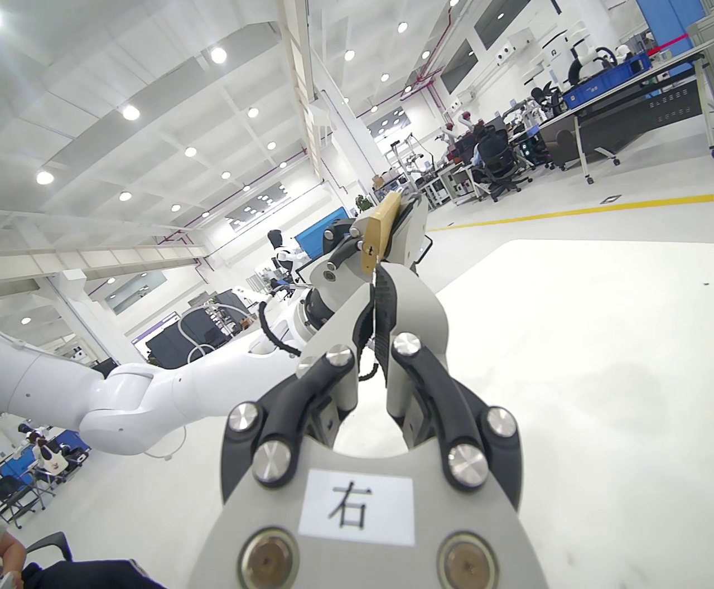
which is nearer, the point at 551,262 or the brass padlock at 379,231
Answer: the brass padlock at 379,231
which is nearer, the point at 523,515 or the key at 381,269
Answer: the key at 381,269
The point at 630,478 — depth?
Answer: 17 centimeters
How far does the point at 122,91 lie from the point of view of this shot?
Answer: 264 centimeters
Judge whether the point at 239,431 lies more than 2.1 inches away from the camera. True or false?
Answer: true
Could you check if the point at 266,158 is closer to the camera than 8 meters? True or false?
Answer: true
